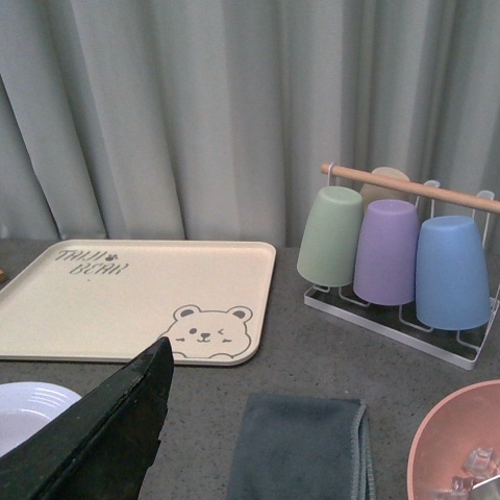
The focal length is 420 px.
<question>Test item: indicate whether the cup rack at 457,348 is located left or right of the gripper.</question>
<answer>right</answer>
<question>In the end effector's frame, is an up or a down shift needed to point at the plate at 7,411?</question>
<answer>down</answer>
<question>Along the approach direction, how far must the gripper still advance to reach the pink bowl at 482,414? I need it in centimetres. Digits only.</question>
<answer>14.6</answer>
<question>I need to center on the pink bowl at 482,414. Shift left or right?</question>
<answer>right</answer>
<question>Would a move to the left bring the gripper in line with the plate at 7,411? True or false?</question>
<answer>True.</answer>
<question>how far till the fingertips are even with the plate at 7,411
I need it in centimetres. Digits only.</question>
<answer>18.4</answer>
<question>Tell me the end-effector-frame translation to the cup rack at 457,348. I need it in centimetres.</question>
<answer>17.4 to the right, 26.8 down, 29.0 forward</answer>
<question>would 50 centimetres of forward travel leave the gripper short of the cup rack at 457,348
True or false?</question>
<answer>False.</answer>
